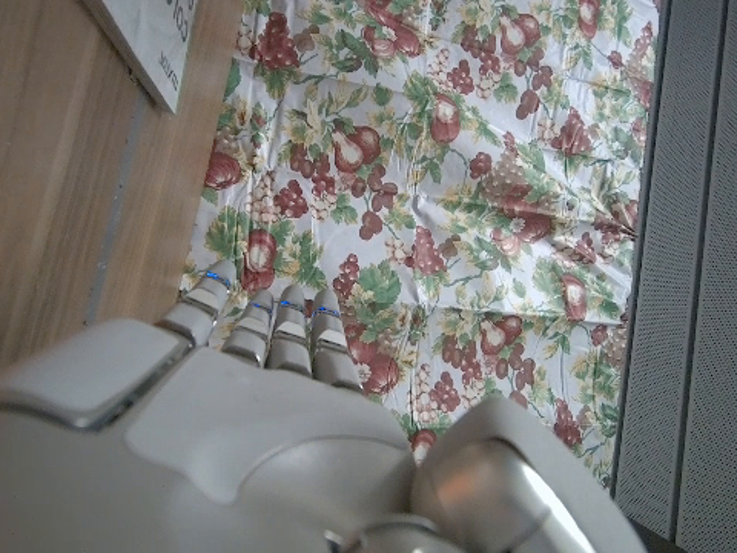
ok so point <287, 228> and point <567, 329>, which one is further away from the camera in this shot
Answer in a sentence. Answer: Point <567, 329> is further away.
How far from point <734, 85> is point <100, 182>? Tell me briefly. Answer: About 164.2 cm, straight-line.
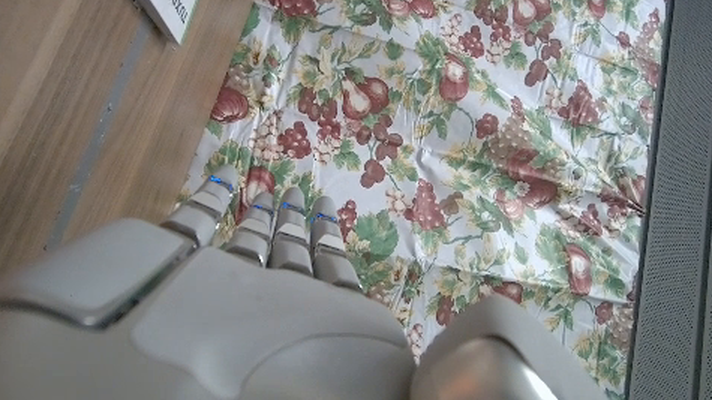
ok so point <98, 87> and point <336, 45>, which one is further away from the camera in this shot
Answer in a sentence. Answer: Point <336, 45> is further away.
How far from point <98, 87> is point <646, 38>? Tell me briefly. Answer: About 97.7 cm, straight-line.
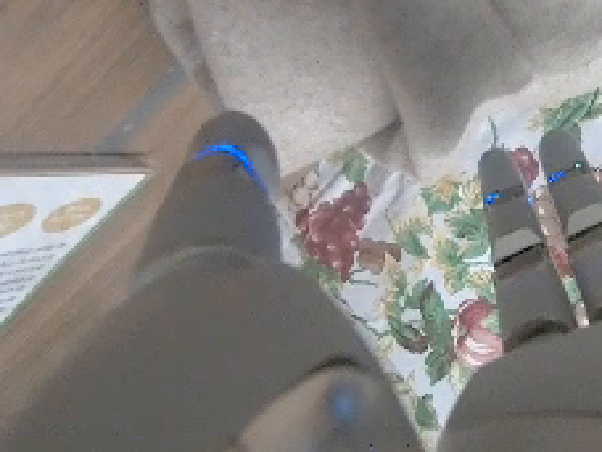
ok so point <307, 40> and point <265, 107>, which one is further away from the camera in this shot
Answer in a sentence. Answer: Point <265, 107> is further away.
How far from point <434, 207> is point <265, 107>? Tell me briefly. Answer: About 36.0 cm, straight-line.
